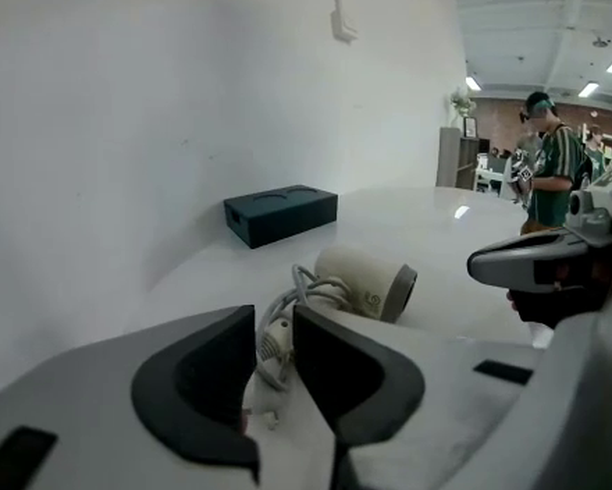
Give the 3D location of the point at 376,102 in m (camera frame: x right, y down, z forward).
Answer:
(0.288, -0.530, 0.679)

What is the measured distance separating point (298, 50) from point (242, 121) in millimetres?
272

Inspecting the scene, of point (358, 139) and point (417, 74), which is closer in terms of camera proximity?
point (358, 139)

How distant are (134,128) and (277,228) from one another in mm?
363

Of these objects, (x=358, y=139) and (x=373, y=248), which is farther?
(x=358, y=139)

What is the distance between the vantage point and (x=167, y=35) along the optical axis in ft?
0.767

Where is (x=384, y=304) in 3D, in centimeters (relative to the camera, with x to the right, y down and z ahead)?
(8.4, 6.5, 22.6)

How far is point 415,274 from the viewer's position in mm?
233

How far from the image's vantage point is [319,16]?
0.405 metres

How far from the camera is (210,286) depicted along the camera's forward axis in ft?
1.036

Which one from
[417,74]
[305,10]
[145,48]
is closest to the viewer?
[145,48]

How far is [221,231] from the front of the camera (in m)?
0.490

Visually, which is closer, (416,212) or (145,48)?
(145,48)

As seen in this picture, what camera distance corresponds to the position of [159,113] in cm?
30.3

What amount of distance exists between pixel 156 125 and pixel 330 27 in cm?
60.3

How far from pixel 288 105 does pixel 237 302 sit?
0.491m

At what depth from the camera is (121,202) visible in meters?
0.327

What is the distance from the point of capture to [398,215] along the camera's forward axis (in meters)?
0.566

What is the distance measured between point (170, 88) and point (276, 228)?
37.3 centimetres

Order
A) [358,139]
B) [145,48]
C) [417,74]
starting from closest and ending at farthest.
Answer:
[145,48] → [358,139] → [417,74]

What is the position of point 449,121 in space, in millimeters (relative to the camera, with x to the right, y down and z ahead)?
(1079, -830, 1230)

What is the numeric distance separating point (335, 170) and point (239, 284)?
0.508m

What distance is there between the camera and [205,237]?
1.570ft
